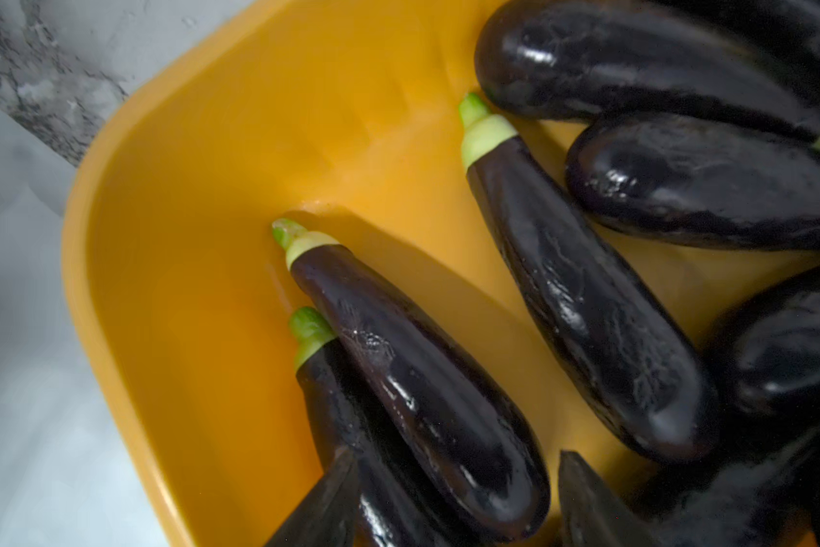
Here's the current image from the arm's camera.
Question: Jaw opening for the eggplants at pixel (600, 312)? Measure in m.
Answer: Approx. 0.038 metres

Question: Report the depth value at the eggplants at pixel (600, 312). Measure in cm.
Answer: Approx. 11.5 centimetres

